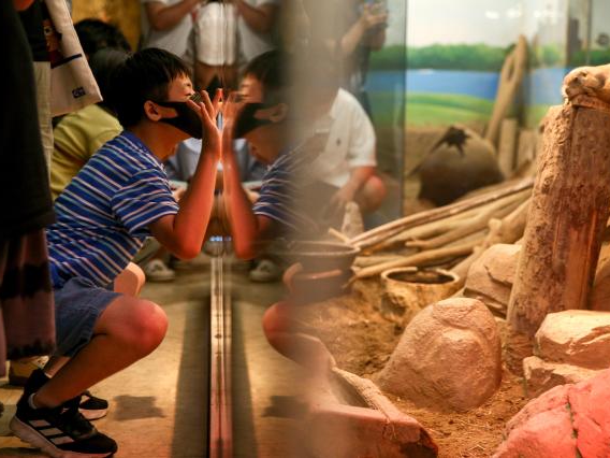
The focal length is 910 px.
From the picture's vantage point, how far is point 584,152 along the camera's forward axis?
7.86ft

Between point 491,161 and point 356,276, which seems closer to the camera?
point 356,276

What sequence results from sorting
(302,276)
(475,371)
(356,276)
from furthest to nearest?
(475,371) > (356,276) > (302,276)

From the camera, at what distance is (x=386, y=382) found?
2.08 metres

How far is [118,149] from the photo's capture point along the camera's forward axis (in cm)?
172

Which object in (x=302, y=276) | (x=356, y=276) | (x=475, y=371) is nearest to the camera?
(x=302, y=276)

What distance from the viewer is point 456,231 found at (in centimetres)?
398

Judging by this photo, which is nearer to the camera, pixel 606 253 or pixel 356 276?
pixel 356 276

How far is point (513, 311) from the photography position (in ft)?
8.36

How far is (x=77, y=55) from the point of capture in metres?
1.58

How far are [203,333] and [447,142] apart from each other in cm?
449

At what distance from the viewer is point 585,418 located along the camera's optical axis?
161 cm

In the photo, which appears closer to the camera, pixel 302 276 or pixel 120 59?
pixel 302 276

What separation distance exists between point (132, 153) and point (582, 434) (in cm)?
96

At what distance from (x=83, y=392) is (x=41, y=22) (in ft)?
2.85

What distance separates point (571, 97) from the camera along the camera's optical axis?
2.42 m

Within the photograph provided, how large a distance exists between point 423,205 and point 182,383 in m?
3.34

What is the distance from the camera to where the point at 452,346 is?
226 centimetres

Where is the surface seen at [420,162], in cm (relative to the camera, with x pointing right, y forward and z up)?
(82, 643, 47)

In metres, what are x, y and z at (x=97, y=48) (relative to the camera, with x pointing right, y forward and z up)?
(-0.37, 1.63, 0.32)

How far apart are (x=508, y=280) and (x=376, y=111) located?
1.37 meters

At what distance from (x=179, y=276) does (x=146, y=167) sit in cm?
60

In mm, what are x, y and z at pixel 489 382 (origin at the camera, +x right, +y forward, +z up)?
(453, 2225, -376)
